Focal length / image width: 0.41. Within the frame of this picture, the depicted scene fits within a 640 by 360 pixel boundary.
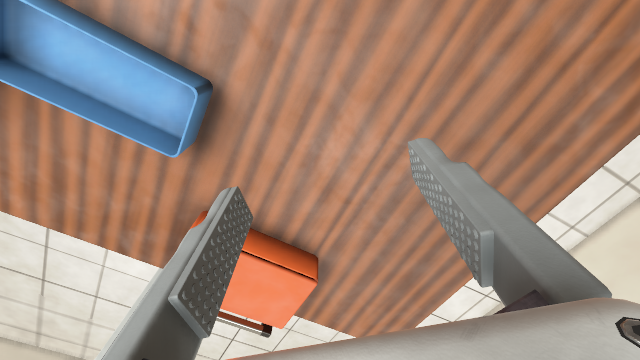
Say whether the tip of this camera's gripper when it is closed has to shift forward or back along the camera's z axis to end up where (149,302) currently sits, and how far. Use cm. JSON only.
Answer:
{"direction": "back", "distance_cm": 6.3}

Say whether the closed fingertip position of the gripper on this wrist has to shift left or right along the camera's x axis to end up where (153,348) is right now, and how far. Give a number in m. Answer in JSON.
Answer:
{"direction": "left", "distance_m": 0.049}

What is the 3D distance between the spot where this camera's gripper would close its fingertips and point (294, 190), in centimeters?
24.9

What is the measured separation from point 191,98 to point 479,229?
0.342m

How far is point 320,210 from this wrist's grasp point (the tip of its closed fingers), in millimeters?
266

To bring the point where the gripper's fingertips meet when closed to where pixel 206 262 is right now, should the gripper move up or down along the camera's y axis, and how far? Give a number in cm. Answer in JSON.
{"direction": "down", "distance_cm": 3.1}

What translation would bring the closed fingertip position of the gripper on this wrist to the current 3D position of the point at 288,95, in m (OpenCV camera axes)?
(-0.041, -0.102, 0.182)

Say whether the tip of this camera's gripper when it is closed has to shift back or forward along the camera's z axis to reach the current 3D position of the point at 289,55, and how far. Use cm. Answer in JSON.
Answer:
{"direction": "forward", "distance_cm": 16.1}

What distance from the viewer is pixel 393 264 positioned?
45.9 cm

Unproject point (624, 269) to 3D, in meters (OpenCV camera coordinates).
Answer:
(1.404, 0.413, 1.255)

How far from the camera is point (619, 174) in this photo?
1.263 metres

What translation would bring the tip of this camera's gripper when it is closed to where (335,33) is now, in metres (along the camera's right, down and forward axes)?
(0.014, -0.160, 0.151)

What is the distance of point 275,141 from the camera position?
1.170 feet

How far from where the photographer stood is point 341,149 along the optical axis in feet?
1.185

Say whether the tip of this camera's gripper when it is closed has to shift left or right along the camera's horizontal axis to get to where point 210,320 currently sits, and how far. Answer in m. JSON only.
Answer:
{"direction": "left", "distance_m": 0.041}

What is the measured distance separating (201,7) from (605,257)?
193.4 centimetres

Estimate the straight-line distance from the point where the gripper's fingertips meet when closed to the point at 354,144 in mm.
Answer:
221

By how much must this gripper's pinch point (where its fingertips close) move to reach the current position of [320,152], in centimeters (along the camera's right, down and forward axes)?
(-0.2, -3.7, 21.7)

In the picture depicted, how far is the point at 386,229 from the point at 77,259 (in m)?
1.904

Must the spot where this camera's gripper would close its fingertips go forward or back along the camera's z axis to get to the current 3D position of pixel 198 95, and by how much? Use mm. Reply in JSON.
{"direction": "forward", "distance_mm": 137}
